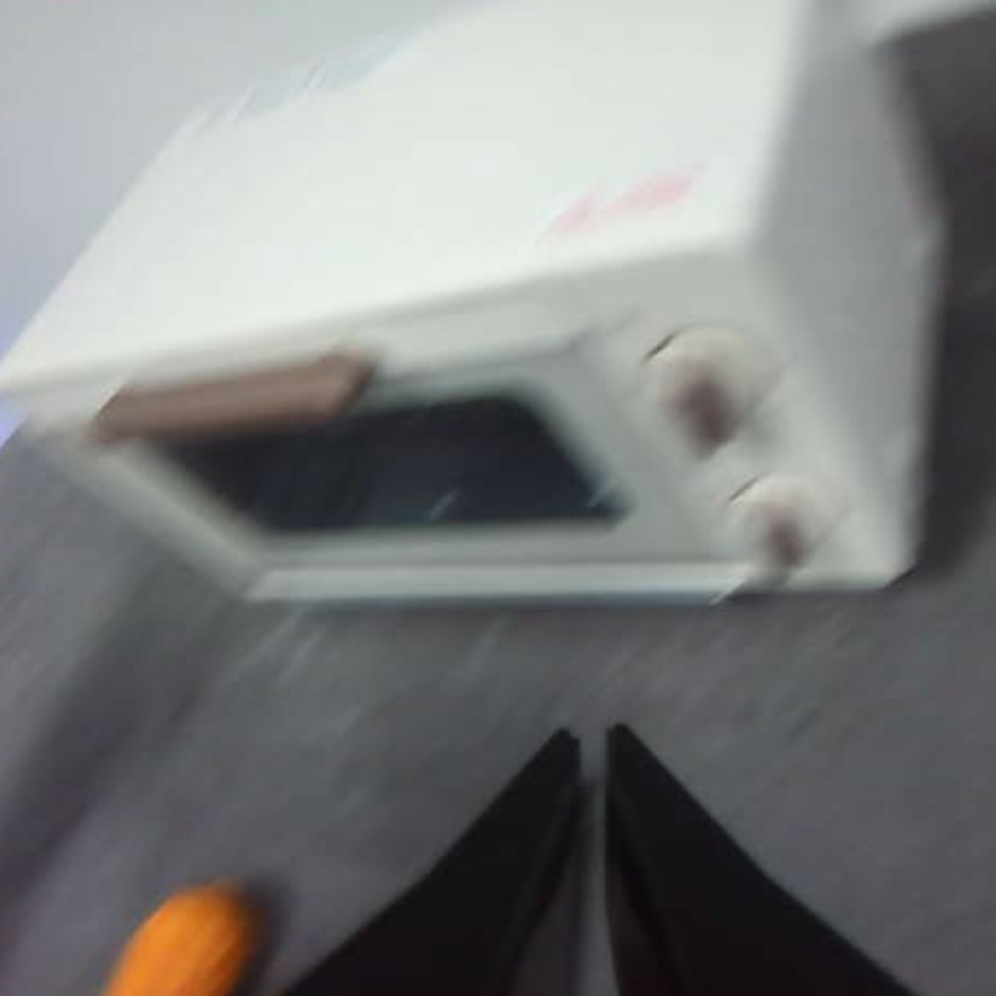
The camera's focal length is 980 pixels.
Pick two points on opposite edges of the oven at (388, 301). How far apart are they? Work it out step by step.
Physical size ~ 39.8 cm
Opposite edges: (44, 303), (933, 298)
Size in the image = sqrt((933 - 44)**2 + (303 - 298)**2) = 889 px
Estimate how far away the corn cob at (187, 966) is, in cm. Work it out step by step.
Physical size ~ 5.2 cm
Opposite edges: (128, 938), (236, 991)
Size in the image = sqrt((236 - 128)**2 + (991 - 938)**2) = 120 px
Distance = focal length * physical size / size in the image = 980 * 5.2 / 120 = 42.5 cm
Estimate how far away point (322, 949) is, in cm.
42.6
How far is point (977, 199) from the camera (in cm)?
51.7
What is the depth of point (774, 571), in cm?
39.4
